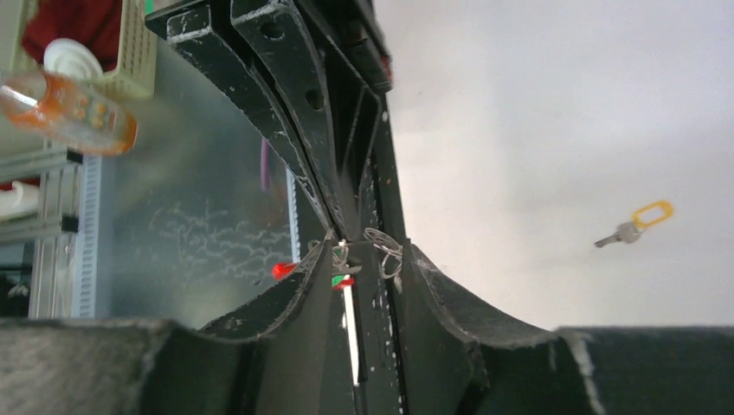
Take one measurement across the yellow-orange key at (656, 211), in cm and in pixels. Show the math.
Actual size: about 4.9 cm
Edges: (634, 222), (671, 205)
Size in pixels = sqrt((671 - 634)^2 + (222 - 205)^2) = 41 px
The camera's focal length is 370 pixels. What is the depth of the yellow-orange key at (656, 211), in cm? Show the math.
Distance from the camera = focal length * actual size / size in pixels = 370 * 4.9 / 41 = 44.2 cm
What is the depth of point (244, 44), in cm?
13.8
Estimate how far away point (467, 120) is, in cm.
53.2
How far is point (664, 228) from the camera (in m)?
0.457
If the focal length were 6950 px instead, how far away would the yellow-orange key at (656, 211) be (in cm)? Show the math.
Distance from the camera = focal length * actual size / size in pixels = 6950 * 4.9 / 41 = 830.6 cm
